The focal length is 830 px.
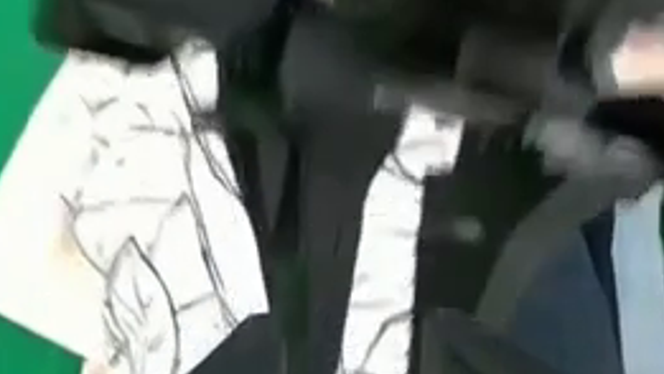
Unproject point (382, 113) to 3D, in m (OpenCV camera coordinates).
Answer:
(0.011, -0.016, 0.186)

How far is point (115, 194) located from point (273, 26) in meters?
0.210

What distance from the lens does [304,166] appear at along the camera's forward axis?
0.199m

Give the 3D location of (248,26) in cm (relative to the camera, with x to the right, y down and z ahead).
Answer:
(-1.7, -3.2, 16.4)

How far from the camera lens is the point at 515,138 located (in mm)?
223

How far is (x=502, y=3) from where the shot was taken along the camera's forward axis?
0.626 feet

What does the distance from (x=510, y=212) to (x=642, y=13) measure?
0.071 m

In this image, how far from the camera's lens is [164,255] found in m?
0.364

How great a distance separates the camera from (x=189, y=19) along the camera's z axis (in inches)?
6.33

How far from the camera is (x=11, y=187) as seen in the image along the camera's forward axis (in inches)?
14.15

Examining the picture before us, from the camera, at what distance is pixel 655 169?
227 millimetres

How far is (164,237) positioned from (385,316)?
0.116m

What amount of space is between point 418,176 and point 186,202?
0.345ft

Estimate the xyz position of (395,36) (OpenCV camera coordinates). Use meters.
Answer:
(0.014, -0.033, 0.187)

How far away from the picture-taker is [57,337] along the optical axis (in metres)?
0.353

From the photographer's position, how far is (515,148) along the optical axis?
8.84 inches

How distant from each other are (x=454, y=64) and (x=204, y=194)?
0.197 meters
